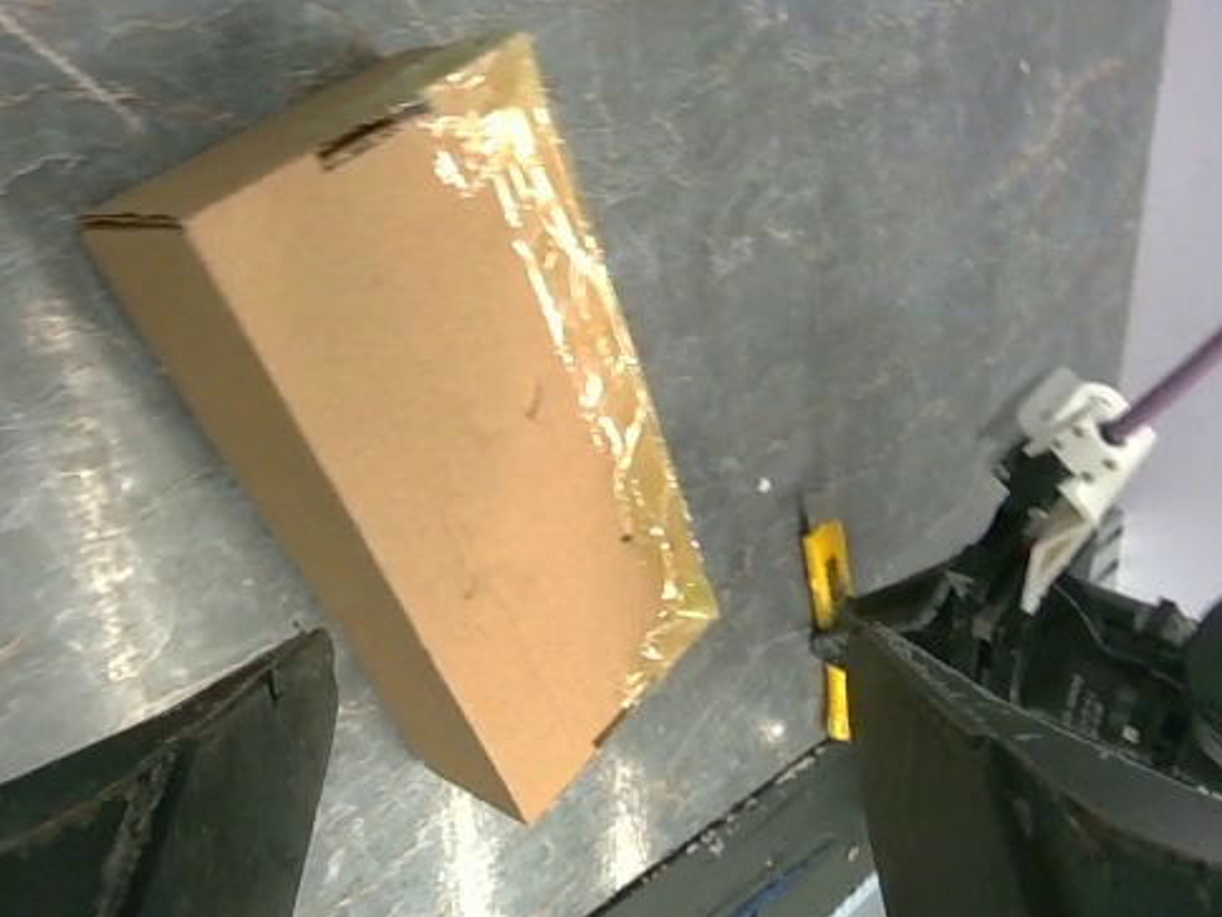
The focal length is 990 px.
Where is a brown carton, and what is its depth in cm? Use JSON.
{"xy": [369, 291], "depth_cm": 20.3}
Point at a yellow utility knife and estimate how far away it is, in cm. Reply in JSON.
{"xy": [824, 544], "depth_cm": 45.4}
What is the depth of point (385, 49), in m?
0.251
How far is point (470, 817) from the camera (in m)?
0.331
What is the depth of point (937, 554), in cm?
56.3
